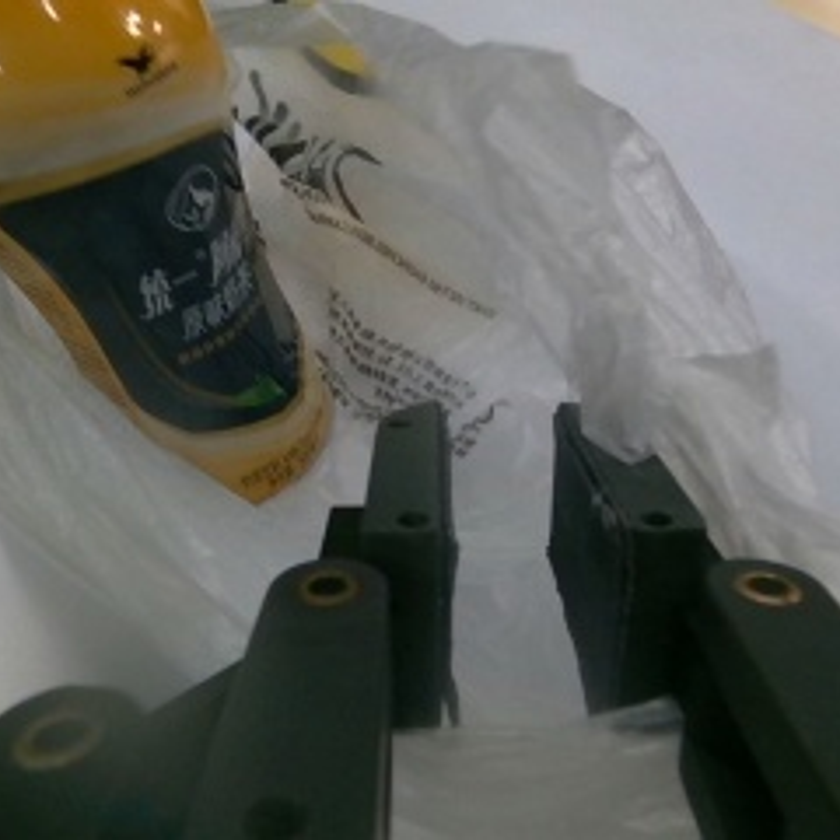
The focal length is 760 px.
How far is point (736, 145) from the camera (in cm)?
29.5
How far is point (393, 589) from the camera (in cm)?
7.7
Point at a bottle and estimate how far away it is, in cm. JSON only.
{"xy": [50, 106], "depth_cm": 11.5}
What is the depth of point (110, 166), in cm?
12.4
